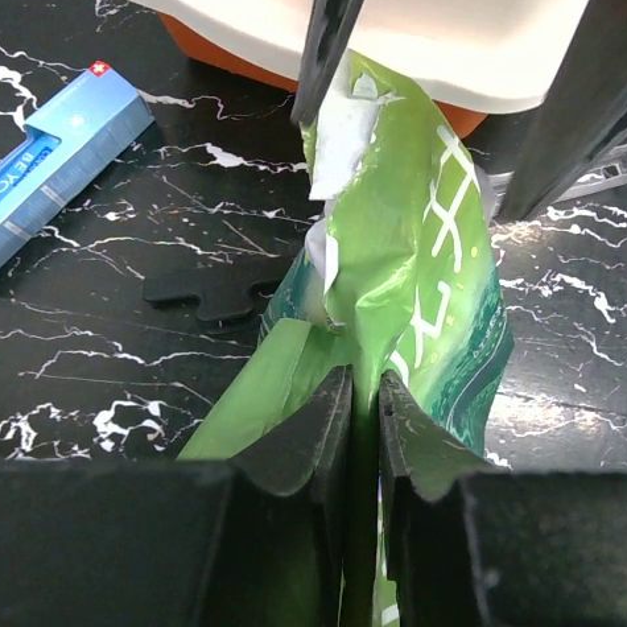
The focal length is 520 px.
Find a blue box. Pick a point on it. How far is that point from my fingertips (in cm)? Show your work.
Where the fingertips would meet: at (363, 382), depth: about 14.9 cm
Blue box: at (87, 124), depth: about 31.9 cm
Ahead = object depth - fingertip depth = 31.9 - 14.9 = 17.0 cm
Right of the fingertips: about -17.5 cm
Down from the fingertips: about -13.8 cm
Straight-line distance = sqrt(ahead^2 + right^2 + down^2) = sqrt(17.0^2 + (-17.5)^2 + (-13.8)^2) = 28.0 cm
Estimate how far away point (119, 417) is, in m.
0.313
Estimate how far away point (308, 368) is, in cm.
15.2
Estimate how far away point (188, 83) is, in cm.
36.7
